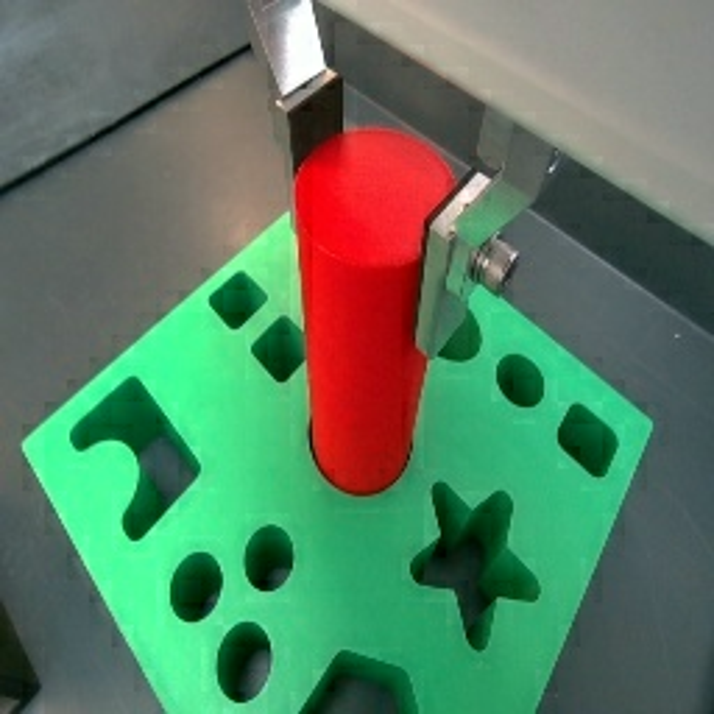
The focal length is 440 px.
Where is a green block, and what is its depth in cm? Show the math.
Location: (372, 587)
Opposite edges: (77, 398), (577, 604)
Apparent span = sqrt((577 - 77)^2 + (604 - 398)^2) = 541 px
Actual span ≈ 24.8 cm
Depth = focal length * actual span / apparent span = 440 * 24.8 / 541 = 20.2 cm
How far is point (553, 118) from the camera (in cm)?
6.8
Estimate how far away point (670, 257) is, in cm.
31.5
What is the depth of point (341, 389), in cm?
15.4
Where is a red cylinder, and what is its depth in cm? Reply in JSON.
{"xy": [366, 196], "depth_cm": 12.8}
